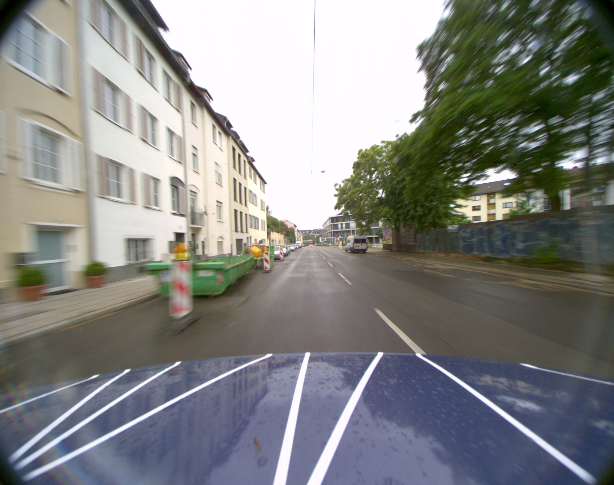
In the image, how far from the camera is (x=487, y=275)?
9536 mm

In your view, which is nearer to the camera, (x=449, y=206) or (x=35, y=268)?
(x=35, y=268)

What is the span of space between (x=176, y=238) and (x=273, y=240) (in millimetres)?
34451

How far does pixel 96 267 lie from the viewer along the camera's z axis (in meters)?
7.61

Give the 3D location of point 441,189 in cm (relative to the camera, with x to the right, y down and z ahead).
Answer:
(1223, -511, 1981)

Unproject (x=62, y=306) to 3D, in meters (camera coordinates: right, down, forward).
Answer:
(-6.78, 1.70, 5.95)

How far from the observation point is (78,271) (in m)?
7.48

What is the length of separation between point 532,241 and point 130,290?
17.0 metres

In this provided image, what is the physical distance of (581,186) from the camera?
8274 mm

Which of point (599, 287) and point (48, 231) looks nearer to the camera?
point (599, 287)

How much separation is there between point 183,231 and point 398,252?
22.0 meters

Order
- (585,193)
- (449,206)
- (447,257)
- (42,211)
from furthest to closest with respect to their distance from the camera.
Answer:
(449,206), (447,257), (585,193), (42,211)

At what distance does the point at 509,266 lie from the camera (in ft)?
36.8

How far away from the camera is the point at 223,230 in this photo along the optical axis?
19.5 m

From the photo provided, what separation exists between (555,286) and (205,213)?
18374 millimetres

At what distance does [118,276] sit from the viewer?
9.02 meters

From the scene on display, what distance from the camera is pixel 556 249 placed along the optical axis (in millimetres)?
9003

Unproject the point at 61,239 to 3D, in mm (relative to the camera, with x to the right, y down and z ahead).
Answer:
(-8294, -200, 7264)

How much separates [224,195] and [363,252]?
1833cm

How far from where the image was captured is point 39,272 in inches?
260

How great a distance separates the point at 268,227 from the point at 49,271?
35.9m

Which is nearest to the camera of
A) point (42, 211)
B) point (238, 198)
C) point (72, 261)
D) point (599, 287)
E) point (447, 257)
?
point (599, 287)
